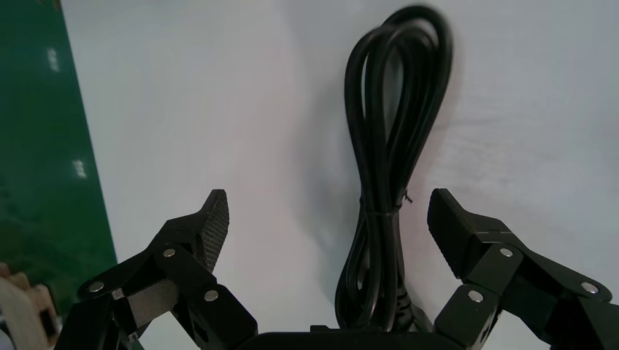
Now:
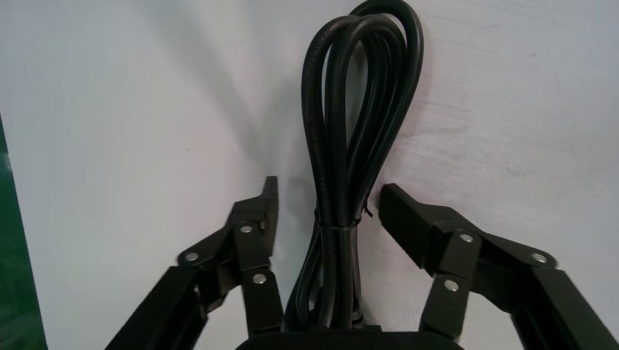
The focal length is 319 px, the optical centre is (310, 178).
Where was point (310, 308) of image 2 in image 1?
[359, 288]
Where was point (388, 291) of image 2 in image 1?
[431, 273]
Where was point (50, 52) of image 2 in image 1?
[124, 74]
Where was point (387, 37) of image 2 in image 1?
[418, 42]
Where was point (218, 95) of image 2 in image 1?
[268, 101]
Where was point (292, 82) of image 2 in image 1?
[334, 85]
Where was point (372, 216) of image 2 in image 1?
[412, 202]
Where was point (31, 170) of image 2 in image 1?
[110, 175]
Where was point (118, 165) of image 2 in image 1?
[182, 167]
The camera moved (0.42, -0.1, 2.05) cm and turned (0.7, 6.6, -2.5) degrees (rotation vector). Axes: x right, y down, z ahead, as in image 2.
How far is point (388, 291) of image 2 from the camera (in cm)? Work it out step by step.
Same point in image 1: (431, 273)
Lens distortion: small
Without the rotation = (431, 273) rotated by (-0.7, -6.6, 2.5) degrees = (387, 278)
Parallax in y = 278 - 291 = -13 px
Pixels from centre = 278 - 178 = 100 px
Depth = (focal length · move down - pixels from centre · move ahead) / parallax = (319 · (-0.1) - 100 · 2.05) / (-13) = (-31.9 - 205) / (-13) = -236.9 / (-13) = 18.2 cm
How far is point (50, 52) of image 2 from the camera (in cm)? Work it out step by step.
Same point in image 1: (124, 74)
Lens distortion: small
Without the rotation = (124, 74) rotated by (-0.7, -6.6, 2.5) degrees = (77, 61)
Parallax in x = 77 - 50 = 27 px
Pixels from centre = 77 - 310 = -233 px
Depth = (focal length · move right - pixels from centre · move ahead) / parallax = (319 · 0.42 - (-233) · 2.05) / 27 = (133.98 - (-477.65)) / 27 = 611.63 / 27 = 22.7 cm
